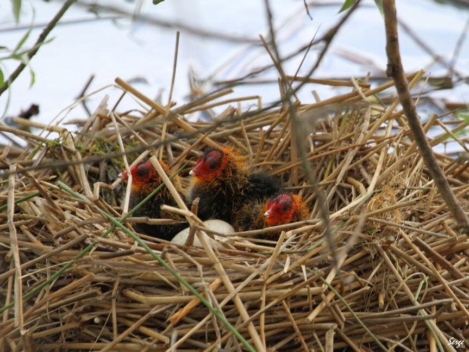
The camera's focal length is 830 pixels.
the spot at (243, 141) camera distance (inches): 29.7
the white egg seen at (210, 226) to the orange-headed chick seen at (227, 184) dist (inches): 2.6
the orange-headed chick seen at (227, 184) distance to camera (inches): 27.5
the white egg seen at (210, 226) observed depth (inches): 25.3
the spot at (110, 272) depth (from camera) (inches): 21.0
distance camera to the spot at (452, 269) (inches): 21.5
